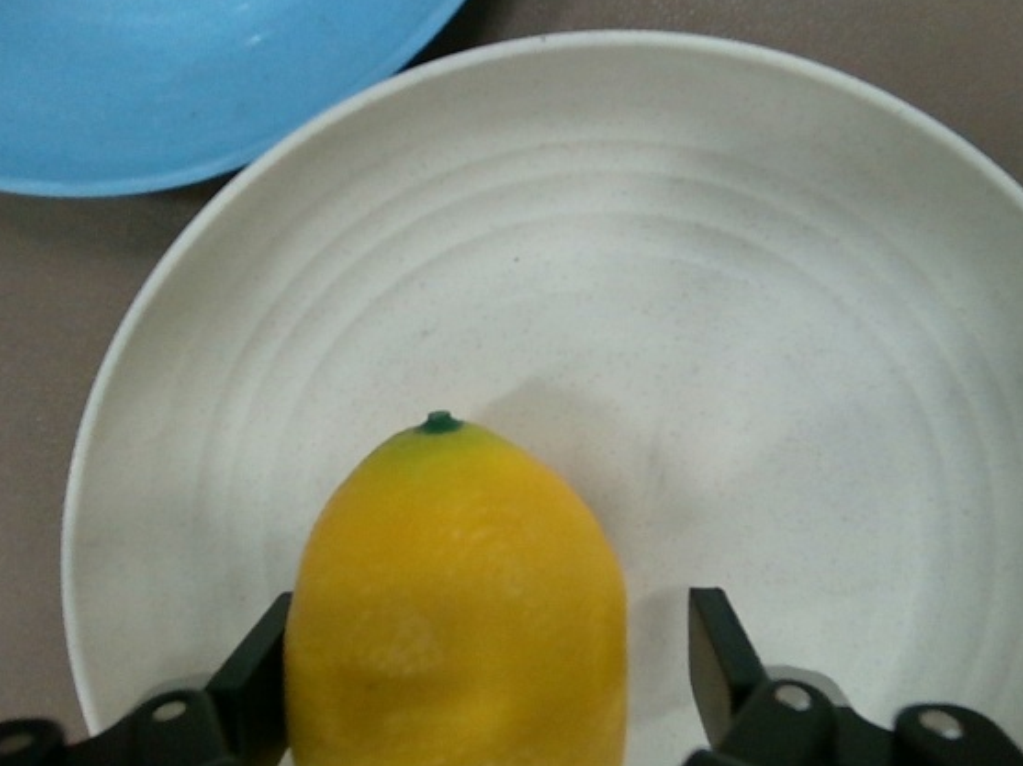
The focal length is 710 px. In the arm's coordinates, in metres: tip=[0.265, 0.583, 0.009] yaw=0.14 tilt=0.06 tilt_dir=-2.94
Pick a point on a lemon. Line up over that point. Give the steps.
Lemon: pixel (458, 630)
Where the gripper would land: (503, 608)
Gap right in the image ≈ -0.001 m
Gap up in the image ≈ 0.023 m (as if seen from straight overhead; perspective puts the point's pixel below the landing spot)
Image right, in the arm's axes = (cos(yaw), sin(yaw)) = (cos(0.14), sin(0.14)) = (0.990, 0.140)
Image up, in the arm's axes = (-sin(yaw), cos(yaw)) = (-0.140, 0.990)
Move = gap right × image right + gap up × image up = -0.001 × (0.990, 0.140) + 0.023 × (-0.140, 0.990) = (-0.004, 0.023) m
New position = tip + move = (0.265, 0.583) + (-0.004, 0.023) = (0.261, 0.606) m
Length of the move = √((-0.004)² + 0.023²) = 0.023 m
Lined up before the move (within 0.02 m)? 0.023 ≥ 0.02, so no
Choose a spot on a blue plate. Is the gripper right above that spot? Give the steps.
Blue plate: pixel (144, 48)
Where the gripper would land: (503, 608)
Gap right in the image ≈ -0.078 m
Gap up in the image ≈ 0.128 m
Image right, in the arm's axes = (cos(yaw), sin(yaw)) = (cos(0.14), sin(0.14)) = (0.990, 0.140)
Image up, in the arm's axes = (-sin(yaw), cos(yaw)) = (-0.140, 0.990)
Move = gap right × image right + gap up × image up = -0.078 × (0.990, 0.140) + 0.128 × (-0.140, 0.990) = (-0.095, 0.116) m
New position = tip + move = (0.265, 0.583) + (-0.095, 0.116) = (0.170, 0.699) m
Length of the move = √((-0.095)² + 0.116²) = 0.150 m
Lined up (within 0.02 m)? 0.150 ≥ 0.02, so no
